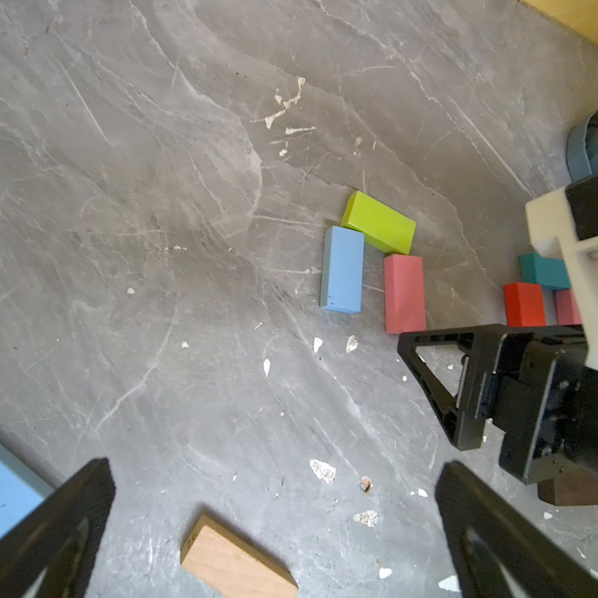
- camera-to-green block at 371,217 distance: 11 inches
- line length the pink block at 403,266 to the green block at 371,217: 2 inches
